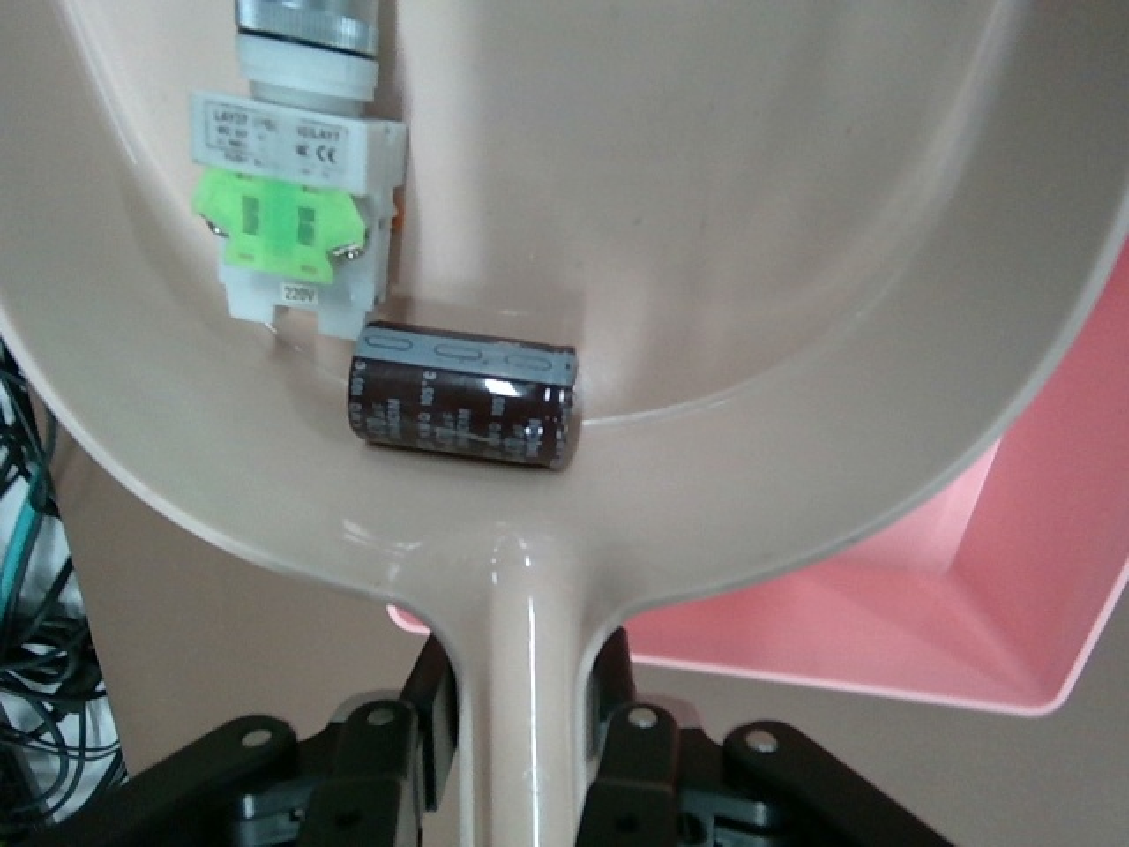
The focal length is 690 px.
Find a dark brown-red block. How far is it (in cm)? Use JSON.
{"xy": [463, 394], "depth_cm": 16.9}
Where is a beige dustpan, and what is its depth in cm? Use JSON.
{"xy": [741, 210], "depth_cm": 17.3}
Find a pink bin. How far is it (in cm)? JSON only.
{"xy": [918, 599], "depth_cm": 38.6}
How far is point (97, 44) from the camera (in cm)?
15.5
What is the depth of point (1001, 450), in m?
0.361
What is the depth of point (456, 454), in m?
0.181
